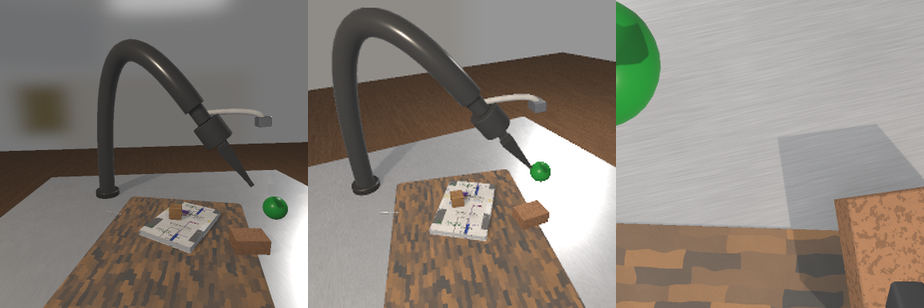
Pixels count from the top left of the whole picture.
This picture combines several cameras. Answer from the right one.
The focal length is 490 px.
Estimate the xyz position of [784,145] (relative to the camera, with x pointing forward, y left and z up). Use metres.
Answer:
(0.281, -0.008, 0.005)

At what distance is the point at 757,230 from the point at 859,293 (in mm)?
65

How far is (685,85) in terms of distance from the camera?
11.06 inches

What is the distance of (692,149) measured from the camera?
278 mm

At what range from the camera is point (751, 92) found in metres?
0.283

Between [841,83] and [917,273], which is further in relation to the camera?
[841,83]

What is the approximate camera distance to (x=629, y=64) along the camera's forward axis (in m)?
0.223

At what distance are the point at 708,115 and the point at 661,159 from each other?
0.037 meters

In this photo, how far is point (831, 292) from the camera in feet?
0.900

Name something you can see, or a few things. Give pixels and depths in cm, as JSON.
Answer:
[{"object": "box", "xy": [906, 246], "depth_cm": 24.4}]

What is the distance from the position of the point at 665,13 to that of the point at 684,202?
0.111 meters

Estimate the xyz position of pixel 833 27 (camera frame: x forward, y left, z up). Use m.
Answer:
(0.290, -0.037, 0.074)

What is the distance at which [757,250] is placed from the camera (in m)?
0.274

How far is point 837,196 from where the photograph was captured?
28.1 cm

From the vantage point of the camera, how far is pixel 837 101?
0.286 meters

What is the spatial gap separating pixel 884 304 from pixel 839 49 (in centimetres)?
14.4
